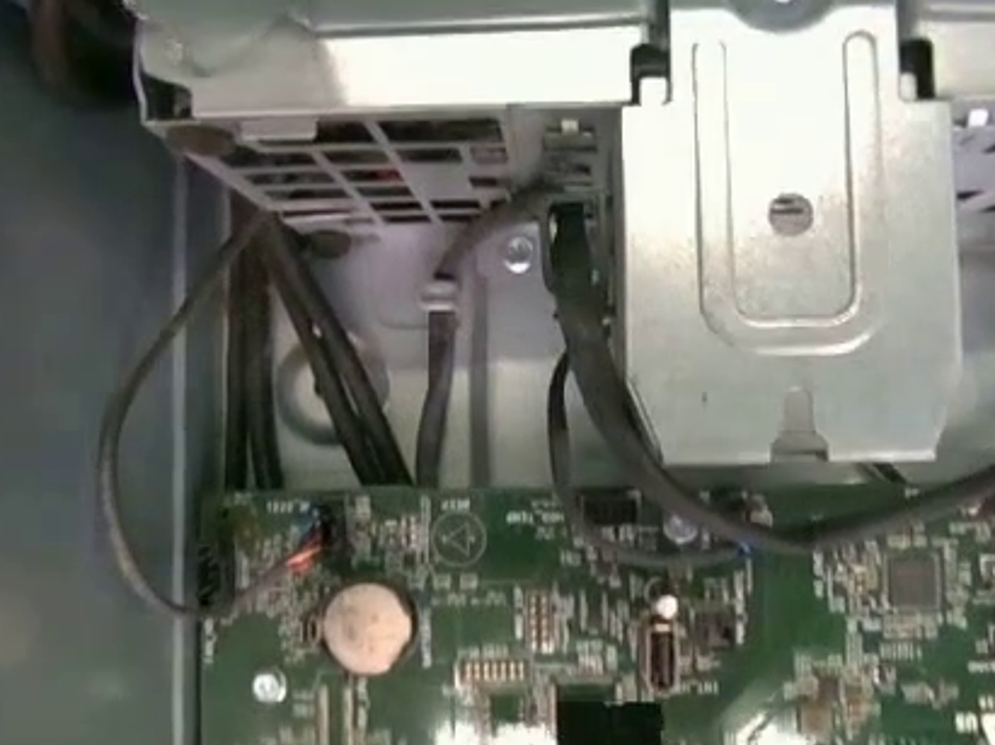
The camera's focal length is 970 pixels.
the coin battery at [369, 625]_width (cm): 2.1
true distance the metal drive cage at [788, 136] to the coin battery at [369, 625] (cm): 13.8
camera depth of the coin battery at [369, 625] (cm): 21.3
